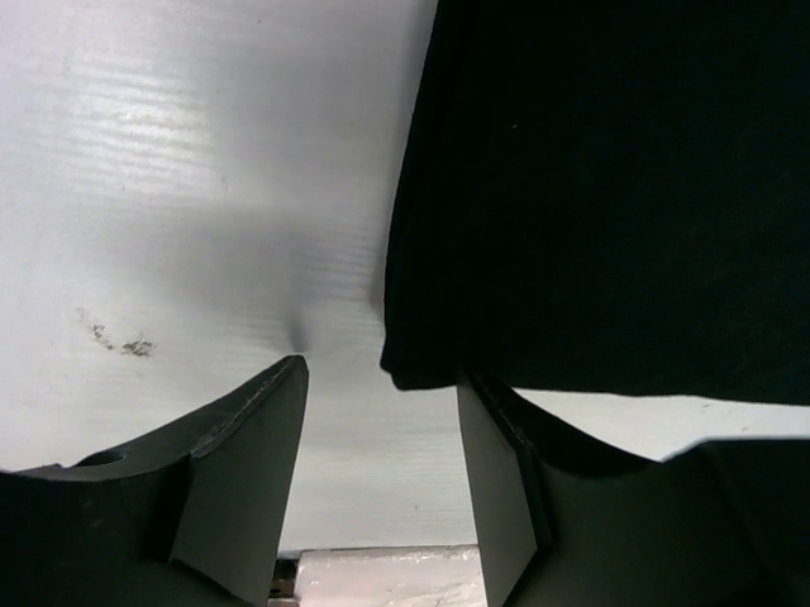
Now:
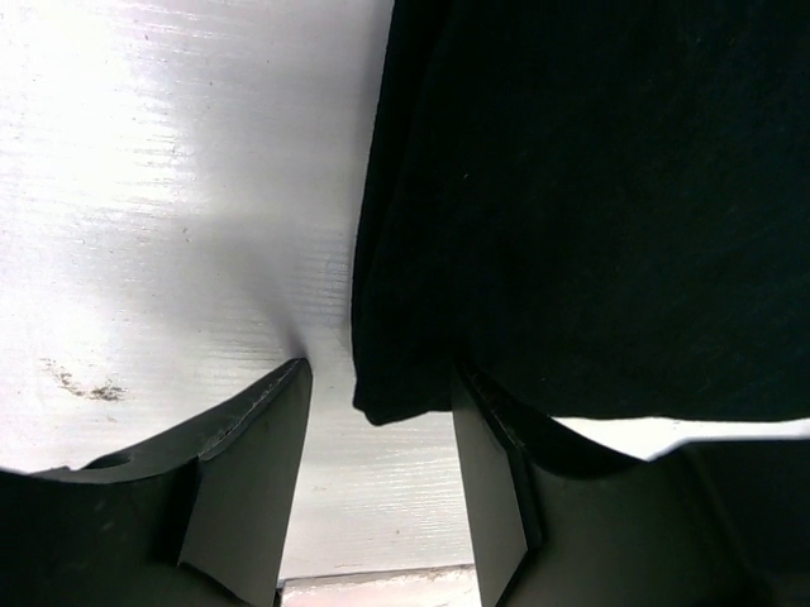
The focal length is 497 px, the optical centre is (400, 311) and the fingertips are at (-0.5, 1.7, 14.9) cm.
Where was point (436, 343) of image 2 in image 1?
[467, 310]
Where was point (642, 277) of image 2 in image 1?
[683, 247]
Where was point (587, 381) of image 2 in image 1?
[621, 355]
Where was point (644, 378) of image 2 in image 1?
[676, 356]
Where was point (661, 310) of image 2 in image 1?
[699, 283]
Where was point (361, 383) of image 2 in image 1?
[390, 342]
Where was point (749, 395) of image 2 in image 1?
[786, 376]
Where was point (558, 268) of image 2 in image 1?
[598, 235]
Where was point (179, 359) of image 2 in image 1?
[208, 316]
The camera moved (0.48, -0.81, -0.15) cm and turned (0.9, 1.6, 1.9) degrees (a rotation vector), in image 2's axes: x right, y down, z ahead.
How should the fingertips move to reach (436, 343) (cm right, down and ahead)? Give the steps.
Match in image 1: (467, 310)
Lens distortion: small
With the camera's turn undone = (467, 310) rotated by (-0.9, -1.6, -1.9) degrees = (453, 316)
Parallax in y = 316 - 343 = -27 px
Pixels from centre = 316 - 311 = 5 px
Depth = (focal length × move down - pixels from centre × move ahead) / parallax = (497 × (-0.81) - 5 × (-0.15)) / (-27) = (-402.57 - (-0.75)) / (-27) = -401.82 / (-27) = 14.9 cm
Right of the camera = (x - centre x) × depth / focal length = (436 - 400) × 14.9 / 497 = 1.1 cm
Down from the camera = (y - centre y) × depth / focal length = (343 - 311) × 14.9 / 497 = 1.0 cm
Offset = (right, down, depth) - fingertips = (1.1, 1.0, 14.9) - (-0.5, 1.7, 14.9) = (1.6, -0.7, 0.0) cm
Between the fingers? maybe
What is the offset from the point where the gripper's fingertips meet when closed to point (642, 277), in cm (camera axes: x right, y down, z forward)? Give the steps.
Match in image 1: (683, 247)
Lens distortion: small
With the camera's turn undone = (683, 247) rotated by (-0.9, -1.6, -1.9) degrees = (662, 247)
Parallax in y = 247 - 277 = -30 px
Pixels from centre = 247 - 311 = -64 px
Depth = (focal length × move down - pixels from centre × move ahead) / parallax = (497 × (-0.81) - (-64) × (-0.15)) / (-30) = (-402.57 - 9.6) / (-30) = -412.17 / (-30) = 13.7 cm
Right of the camera = (x - centre x) × depth / focal length = (642 - 400) × 13.7 / 497 = 6.7 cm
Down from the camera = (y - centre y) × depth / focal length = (277 - 311) × 13.7 / 497 = -0.9 cm
Offset = (right, down, depth) - fingertips = (6.7, -0.9, 13.7) - (-0.5, 1.7, 14.9) = (7.2, -2.6, -1.2) cm
Between the fingers? no
